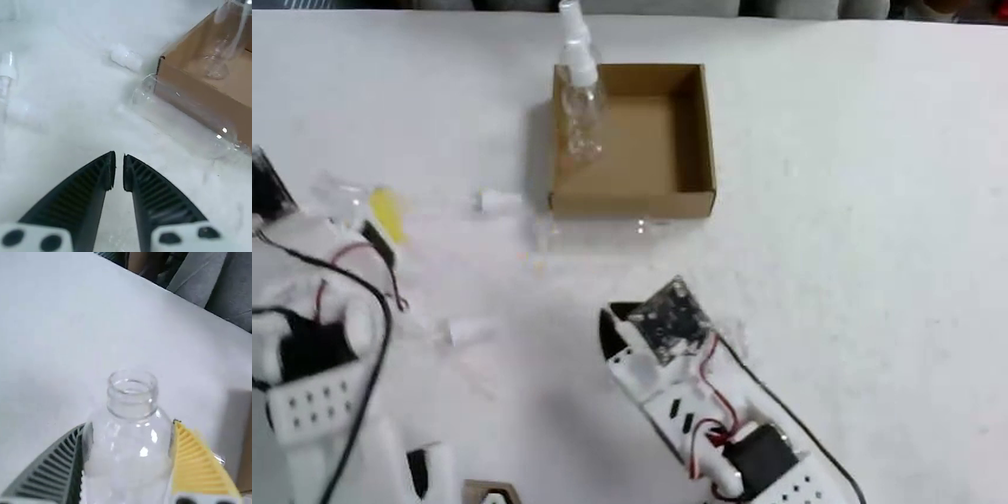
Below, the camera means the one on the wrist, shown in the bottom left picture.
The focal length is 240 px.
How much further from the camera does the spot at (209, 278) appear to be than the spot at (81, 343) in centimeters? Answer in a sentence. The camera's distance to the spot at (209, 278) is greater than its distance to the spot at (81, 343) by 9.2 centimeters.
Would you say the spot at (91, 358) lies more than 51 centimeters from where the camera is? Answer yes or no. no
How far apart, point to point, are the spot at (81, 343) and the spot at (156, 348) in centimeters? Answer in a sentence. As the crow flies, the spot at (81, 343) to the spot at (156, 348) is 10.7 centimeters.
Is the spot at (192, 283) farther from the camera than the spot at (15, 433), or is it the other way around? Answer in a sentence. For the spot at (192, 283) versus the spot at (15, 433), the deeper object is the spot at (192, 283).
Which is further off, the spot at (156, 348) or the spot at (79, 401)? Answer in a sentence. Looking at the spot at (156, 348) and the spot at (79, 401), the one further back is the spot at (156, 348).
If you measured straight from the spot at (79, 401) to the spot at (91, 358) with a ruler, what would you get in centimeters? Answer in a sentence. In the real scene, the spot at (79, 401) and the spot at (91, 358) are separated by 6.4 centimeters, point to point.
